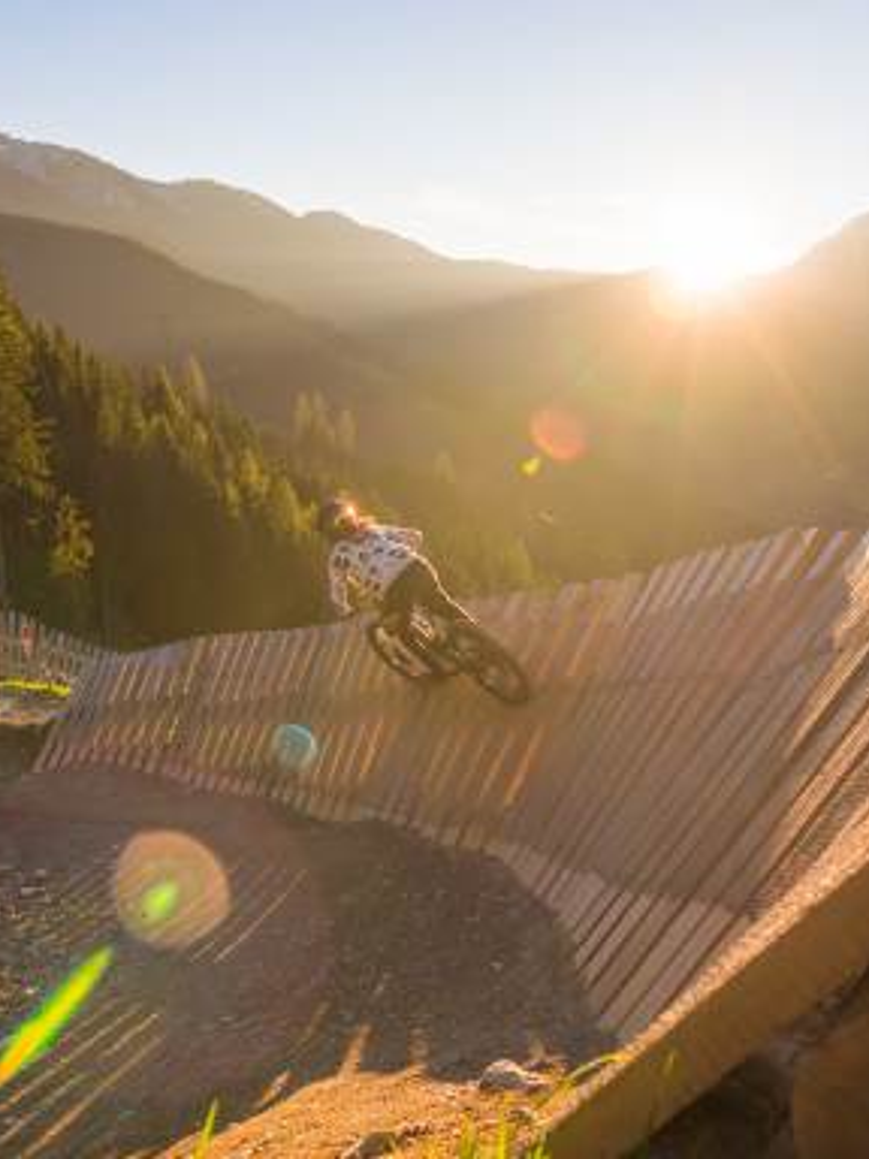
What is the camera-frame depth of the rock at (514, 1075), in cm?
388.5
